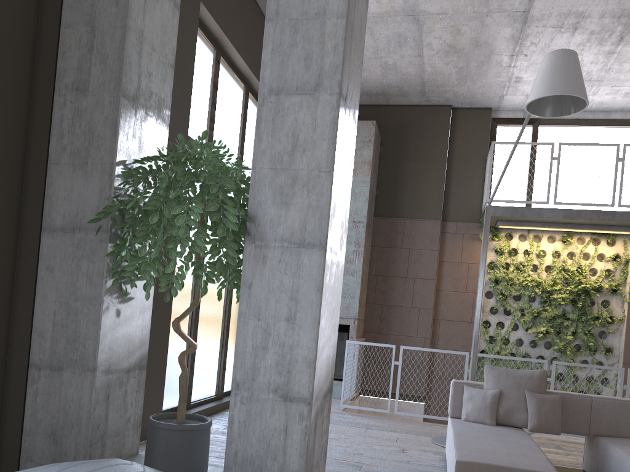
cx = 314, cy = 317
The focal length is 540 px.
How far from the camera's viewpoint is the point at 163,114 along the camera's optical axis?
3181mm

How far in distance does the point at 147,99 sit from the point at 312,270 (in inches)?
56.6

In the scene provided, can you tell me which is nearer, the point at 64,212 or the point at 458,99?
the point at 64,212

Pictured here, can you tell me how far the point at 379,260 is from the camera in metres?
9.42

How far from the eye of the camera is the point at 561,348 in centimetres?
888

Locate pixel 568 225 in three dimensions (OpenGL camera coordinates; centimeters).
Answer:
(391, 142, -831)

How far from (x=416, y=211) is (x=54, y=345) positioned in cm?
746

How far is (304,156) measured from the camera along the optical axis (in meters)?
2.54

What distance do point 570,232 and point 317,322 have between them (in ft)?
25.7

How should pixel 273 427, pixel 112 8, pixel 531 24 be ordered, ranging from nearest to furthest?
1. pixel 273 427
2. pixel 112 8
3. pixel 531 24

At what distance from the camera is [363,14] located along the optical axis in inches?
114

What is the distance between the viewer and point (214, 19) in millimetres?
5607

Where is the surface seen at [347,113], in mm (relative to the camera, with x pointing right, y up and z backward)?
(162, 1020, -2698)

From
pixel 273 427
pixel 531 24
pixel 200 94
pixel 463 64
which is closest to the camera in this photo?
pixel 273 427

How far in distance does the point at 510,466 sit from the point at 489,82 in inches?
266

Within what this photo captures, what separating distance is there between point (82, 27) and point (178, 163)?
88 centimetres

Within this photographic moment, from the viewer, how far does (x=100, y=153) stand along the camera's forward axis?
9.14 feet

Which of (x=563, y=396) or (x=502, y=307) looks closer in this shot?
(x=563, y=396)

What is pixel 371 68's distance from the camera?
818 centimetres

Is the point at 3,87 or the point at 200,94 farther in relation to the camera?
the point at 200,94

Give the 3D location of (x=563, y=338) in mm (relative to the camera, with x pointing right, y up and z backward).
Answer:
(4134, -351, -8961)

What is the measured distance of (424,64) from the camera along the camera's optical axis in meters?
7.89

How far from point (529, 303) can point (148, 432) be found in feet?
25.5
